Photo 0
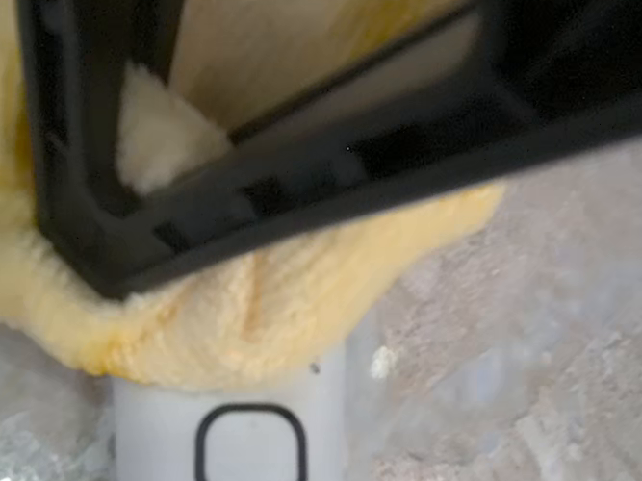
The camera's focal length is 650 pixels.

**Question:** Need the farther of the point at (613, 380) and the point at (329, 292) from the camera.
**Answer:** the point at (613, 380)

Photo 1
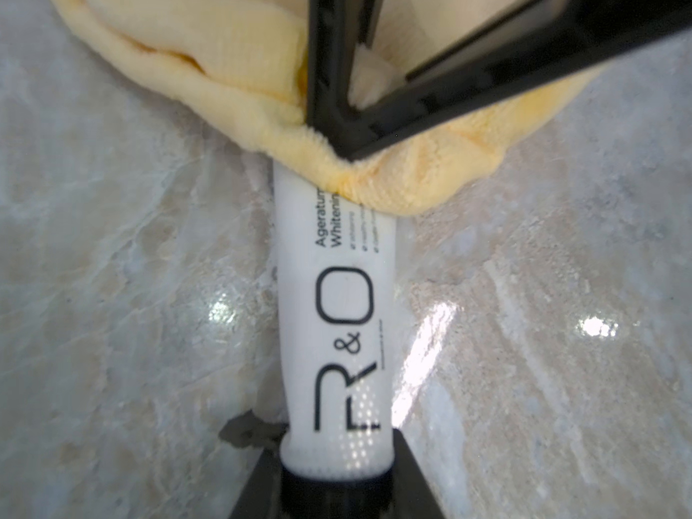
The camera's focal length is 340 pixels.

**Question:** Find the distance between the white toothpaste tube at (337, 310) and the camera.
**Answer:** 0.081m

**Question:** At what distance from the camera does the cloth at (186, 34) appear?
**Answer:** 0.085m

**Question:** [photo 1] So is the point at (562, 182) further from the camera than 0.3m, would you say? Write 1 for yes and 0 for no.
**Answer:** 0

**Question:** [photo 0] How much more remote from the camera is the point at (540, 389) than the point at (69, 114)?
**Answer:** 0.055m

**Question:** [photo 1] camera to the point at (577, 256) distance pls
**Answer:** 0.134m

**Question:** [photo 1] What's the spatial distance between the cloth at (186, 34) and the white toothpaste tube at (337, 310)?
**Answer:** 0.078m

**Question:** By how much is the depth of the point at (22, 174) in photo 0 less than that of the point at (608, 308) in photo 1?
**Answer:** 0.047m

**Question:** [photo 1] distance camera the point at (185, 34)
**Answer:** 0.085m

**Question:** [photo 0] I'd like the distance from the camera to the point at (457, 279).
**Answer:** 0.133m

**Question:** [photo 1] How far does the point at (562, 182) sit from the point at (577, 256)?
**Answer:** 0.029m

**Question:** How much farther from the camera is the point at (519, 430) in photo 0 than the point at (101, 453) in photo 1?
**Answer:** 0.035m

